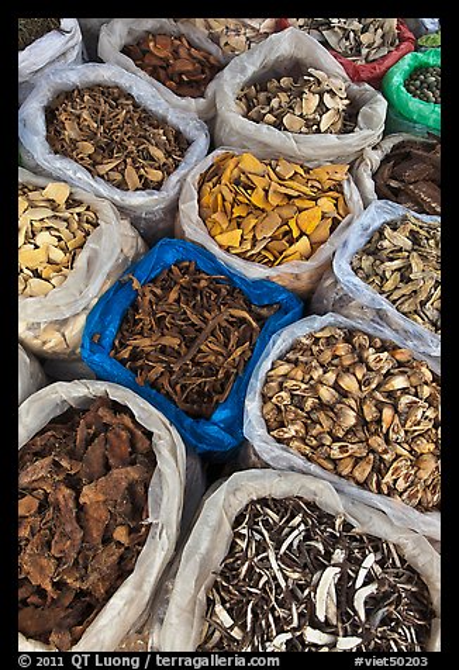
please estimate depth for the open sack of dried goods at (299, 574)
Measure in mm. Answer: 1507 millimeters
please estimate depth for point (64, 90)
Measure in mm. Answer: 1898 millimeters
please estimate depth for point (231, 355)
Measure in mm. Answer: 1711 millimeters
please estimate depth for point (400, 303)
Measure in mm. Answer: 1683 millimeters
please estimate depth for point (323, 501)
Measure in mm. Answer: 1582 millimeters
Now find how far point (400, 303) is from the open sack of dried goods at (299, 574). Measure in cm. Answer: 45.1 centimeters
